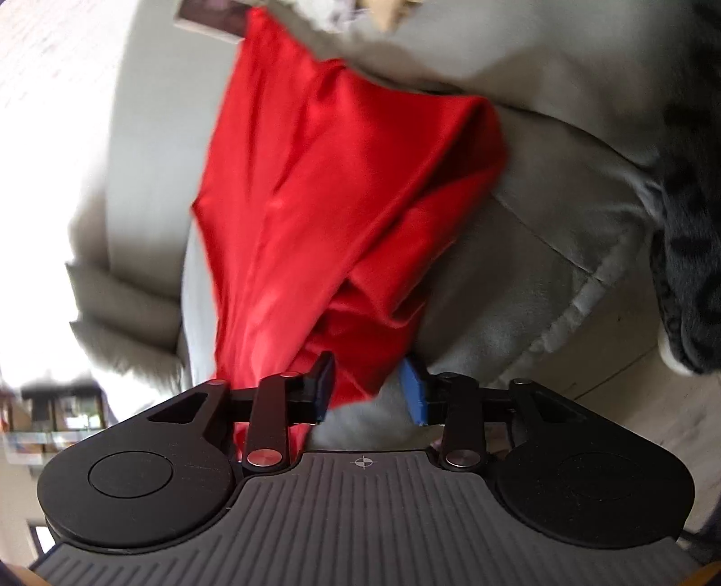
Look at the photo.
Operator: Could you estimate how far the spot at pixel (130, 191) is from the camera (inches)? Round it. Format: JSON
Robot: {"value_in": 26}
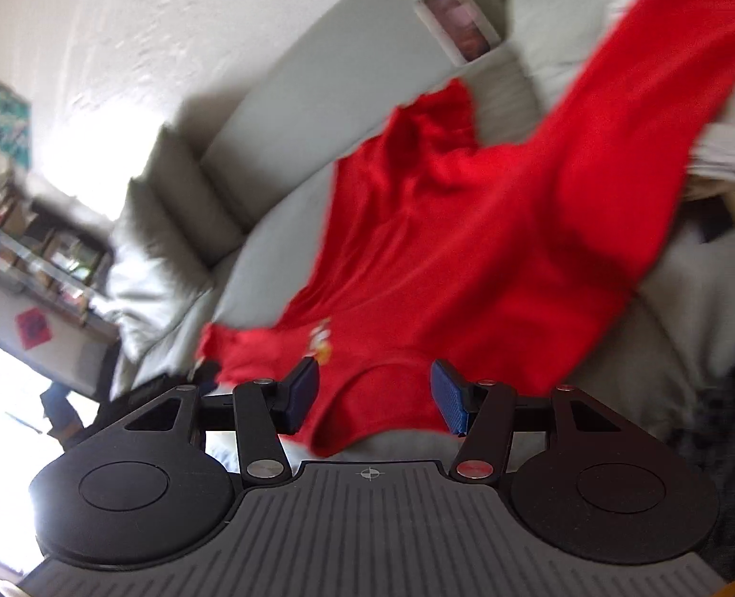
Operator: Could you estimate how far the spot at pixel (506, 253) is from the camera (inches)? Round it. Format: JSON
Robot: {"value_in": 9}
